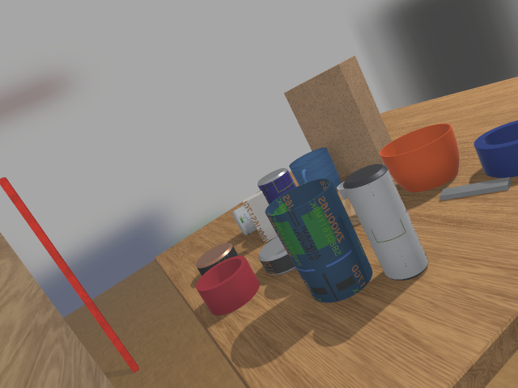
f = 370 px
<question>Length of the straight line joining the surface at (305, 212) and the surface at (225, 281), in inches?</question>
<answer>8.0in</answer>
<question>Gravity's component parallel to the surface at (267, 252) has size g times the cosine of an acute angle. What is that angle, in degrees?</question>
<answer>90 degrees</answer>
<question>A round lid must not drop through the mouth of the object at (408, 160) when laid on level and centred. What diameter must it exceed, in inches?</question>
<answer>4.7in</answer>
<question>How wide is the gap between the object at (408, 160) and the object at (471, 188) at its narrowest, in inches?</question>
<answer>1.1in</answer>
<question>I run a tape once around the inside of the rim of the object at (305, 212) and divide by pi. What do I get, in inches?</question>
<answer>3.4in</answer>
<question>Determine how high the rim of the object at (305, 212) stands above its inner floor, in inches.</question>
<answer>5.1in</answer>
